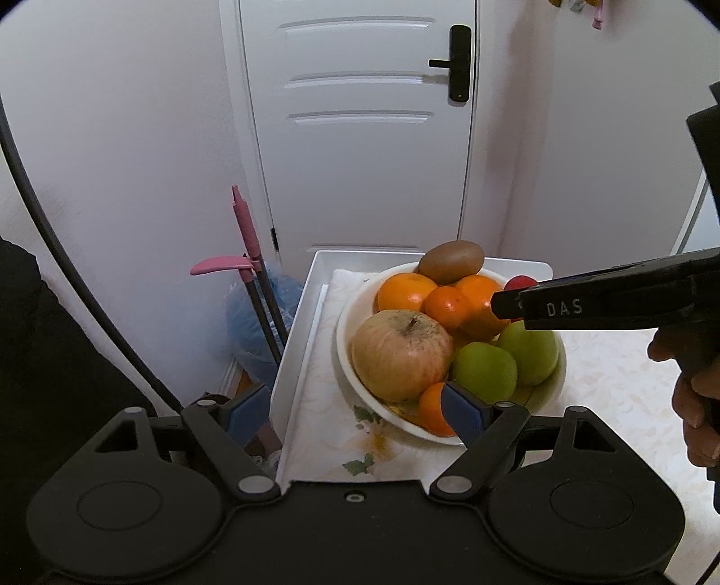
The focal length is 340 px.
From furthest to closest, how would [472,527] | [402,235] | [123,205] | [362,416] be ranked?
[402,235]
[123,205]
[362,416]
[472,527]

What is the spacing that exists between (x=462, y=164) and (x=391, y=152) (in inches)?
10.18

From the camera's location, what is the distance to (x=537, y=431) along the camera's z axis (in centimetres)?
8.4

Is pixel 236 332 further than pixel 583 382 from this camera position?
Yes

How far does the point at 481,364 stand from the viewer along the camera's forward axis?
8.72 inches

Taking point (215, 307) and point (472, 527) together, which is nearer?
point (472, 527)

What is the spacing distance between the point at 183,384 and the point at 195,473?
0.912m

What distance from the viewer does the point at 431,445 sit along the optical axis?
238mm

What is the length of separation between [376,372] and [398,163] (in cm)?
106.3

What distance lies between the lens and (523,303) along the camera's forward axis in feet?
0.472

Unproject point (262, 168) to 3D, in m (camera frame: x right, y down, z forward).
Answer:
(-0.356, -0.546, 1.156)

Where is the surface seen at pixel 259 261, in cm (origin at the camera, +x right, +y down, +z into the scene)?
(-14.9, -7.9, 49.9)

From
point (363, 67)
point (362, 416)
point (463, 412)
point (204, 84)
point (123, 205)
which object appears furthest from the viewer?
point (363, 67)

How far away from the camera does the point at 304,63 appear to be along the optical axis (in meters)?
0.867

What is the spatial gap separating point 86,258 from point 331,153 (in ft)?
2.912

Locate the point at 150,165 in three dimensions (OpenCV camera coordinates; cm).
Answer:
(-48.4, -34.7, 62.8)

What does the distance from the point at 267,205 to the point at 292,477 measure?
123.0cm

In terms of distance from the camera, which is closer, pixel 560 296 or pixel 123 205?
pixel 560 296

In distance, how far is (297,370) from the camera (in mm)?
270

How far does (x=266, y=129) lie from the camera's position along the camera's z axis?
1.043 meters

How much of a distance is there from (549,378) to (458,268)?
128 millimetres

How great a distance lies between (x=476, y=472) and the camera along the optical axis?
6.4cm

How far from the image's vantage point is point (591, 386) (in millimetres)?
261
